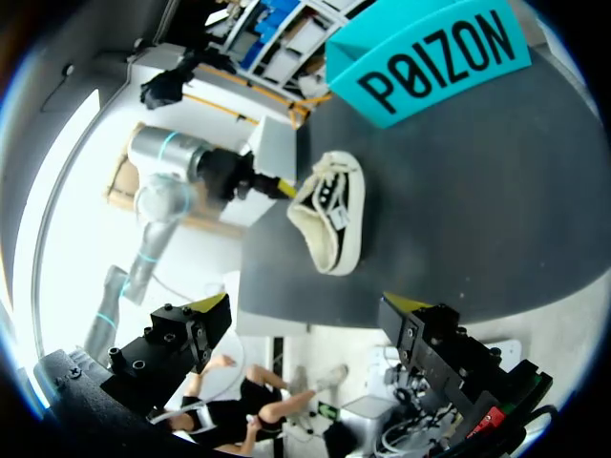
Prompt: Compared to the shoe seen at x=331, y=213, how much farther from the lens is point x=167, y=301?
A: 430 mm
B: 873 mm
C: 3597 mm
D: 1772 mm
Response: B

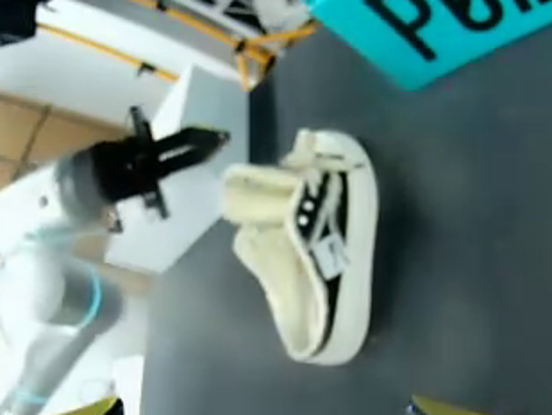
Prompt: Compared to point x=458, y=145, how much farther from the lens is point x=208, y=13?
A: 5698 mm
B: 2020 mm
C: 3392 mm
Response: B

